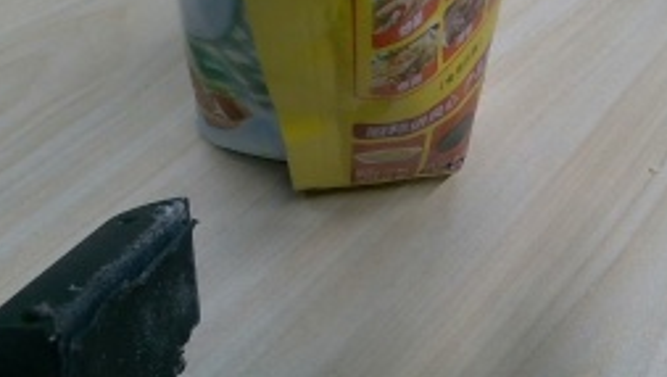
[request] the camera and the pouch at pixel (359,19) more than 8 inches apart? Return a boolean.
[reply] False
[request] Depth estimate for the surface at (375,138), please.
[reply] 5.0 inches
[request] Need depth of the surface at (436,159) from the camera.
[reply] 5.6 inches
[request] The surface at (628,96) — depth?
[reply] 7.0 inches
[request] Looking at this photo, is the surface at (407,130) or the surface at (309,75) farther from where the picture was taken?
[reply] The surface at (407,130)
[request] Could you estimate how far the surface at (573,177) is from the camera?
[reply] 6.4 inches
